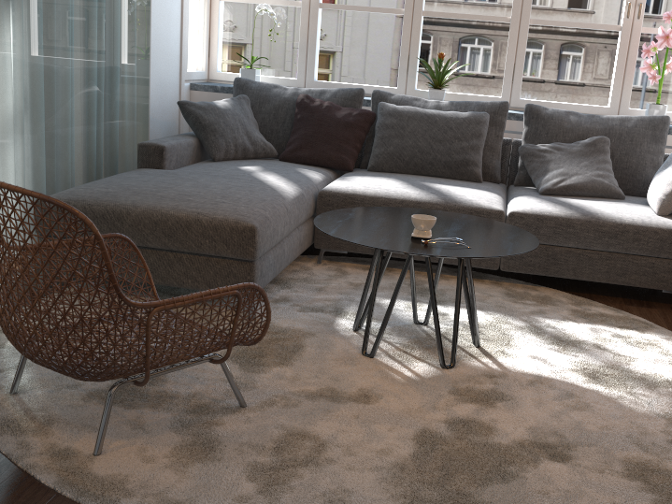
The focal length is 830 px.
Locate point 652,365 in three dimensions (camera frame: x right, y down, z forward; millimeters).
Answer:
(1233, 440, 3172)

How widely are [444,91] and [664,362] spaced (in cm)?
258

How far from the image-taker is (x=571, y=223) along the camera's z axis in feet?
13.1

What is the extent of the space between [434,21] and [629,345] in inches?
2319

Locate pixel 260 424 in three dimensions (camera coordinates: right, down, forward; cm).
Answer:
(-22, 51, 244)

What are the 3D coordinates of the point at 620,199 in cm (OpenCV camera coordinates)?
(153, -28, 441)

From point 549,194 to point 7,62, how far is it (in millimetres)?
2693

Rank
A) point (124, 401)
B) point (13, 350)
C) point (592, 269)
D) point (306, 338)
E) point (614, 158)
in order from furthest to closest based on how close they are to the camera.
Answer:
point (614, 158)
point (592, 269)
point (306, 338)
point (13, 350)
point (124, 401)

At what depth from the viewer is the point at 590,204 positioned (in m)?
4.20

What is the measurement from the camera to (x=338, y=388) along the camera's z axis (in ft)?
8.98

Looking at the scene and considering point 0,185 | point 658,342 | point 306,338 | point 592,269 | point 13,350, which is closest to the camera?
point 0,185

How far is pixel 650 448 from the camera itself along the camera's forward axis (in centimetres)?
247

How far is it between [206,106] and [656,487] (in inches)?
132

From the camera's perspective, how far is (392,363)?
2995 millimetres

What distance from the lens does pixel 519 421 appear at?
2585 mm

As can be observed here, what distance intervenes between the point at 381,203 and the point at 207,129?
1181 millimetres

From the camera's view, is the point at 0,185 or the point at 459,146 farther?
the point at 459,146

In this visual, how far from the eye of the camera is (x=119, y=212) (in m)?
3.39

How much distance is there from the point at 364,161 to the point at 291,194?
1119 mm

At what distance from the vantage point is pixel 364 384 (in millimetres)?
2784

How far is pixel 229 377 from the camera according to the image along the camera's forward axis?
8.17 ft

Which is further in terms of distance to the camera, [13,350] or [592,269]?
[592,269]

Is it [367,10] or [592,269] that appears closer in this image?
[592,269]
